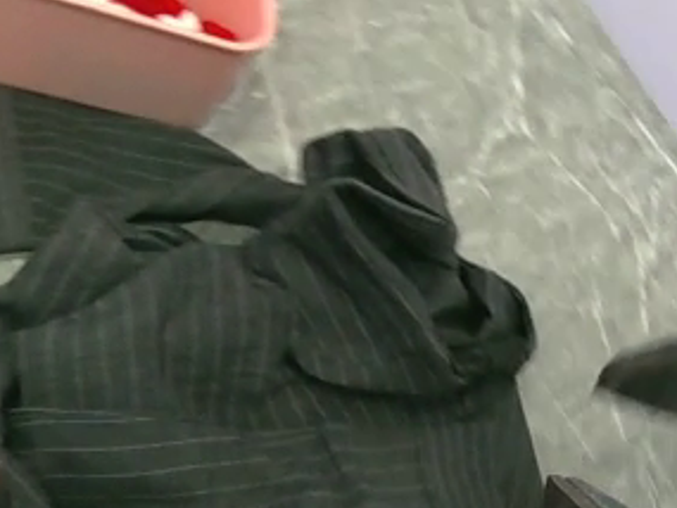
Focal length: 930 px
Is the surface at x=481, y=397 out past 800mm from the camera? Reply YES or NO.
NO
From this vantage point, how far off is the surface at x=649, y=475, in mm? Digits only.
606
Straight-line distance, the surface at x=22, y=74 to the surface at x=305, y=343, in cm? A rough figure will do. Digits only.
21
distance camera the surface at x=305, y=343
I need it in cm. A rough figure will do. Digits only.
47
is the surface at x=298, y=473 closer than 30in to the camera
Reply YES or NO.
YES
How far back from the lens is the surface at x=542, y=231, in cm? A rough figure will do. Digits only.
69
